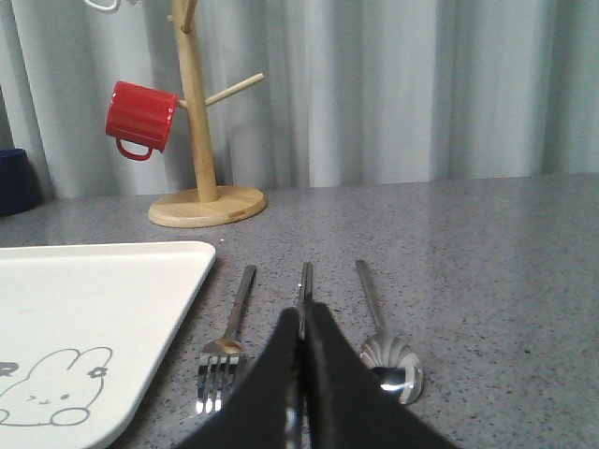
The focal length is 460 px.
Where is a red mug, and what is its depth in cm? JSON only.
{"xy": [140, 111], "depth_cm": 51.4}
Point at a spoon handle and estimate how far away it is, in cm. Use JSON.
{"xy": [362, 270], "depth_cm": 40.2}
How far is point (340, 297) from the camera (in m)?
0.36
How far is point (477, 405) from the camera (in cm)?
24.6
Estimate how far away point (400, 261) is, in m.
0.42
